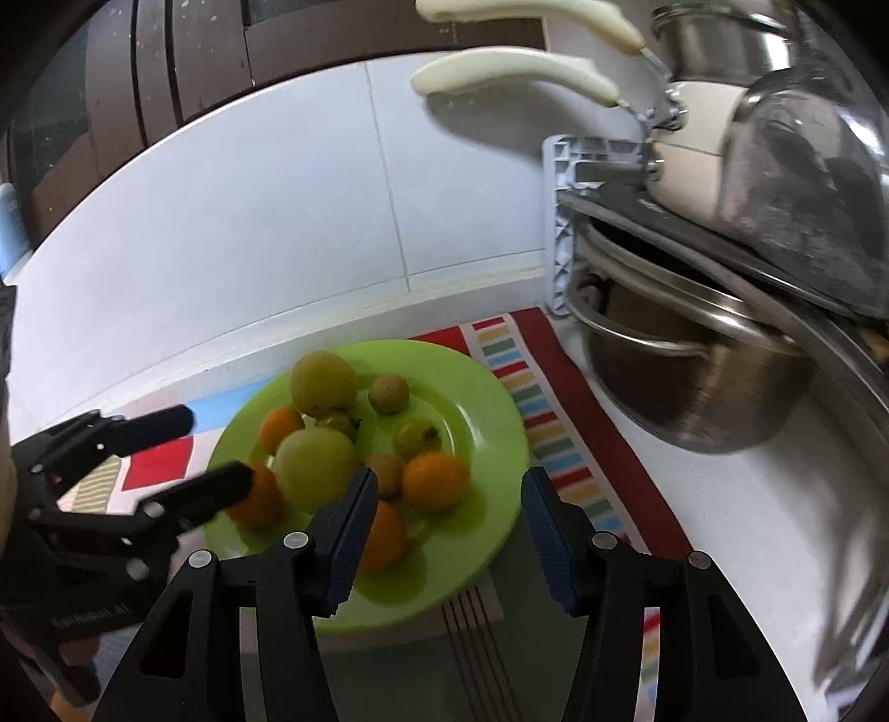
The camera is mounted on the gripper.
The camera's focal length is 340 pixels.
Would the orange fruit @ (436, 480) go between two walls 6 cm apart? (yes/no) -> Yes
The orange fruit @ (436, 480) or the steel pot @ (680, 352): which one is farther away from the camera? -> Of the orange fruit @ (436, 480) and the steel pot @ (680, 352), the more remote from the camera is the orange fruit.
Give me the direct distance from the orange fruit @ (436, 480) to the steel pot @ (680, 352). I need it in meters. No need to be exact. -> The orange fruit @ (436, 480) and the steel pot @ (680, 352) sit about 0.13 m from each other.
